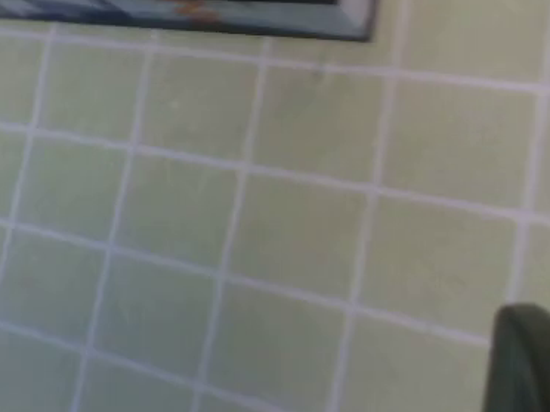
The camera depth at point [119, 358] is 331mm.
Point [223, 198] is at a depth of 329mm.
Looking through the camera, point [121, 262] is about 337mm away.
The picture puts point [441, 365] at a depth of 294mm.
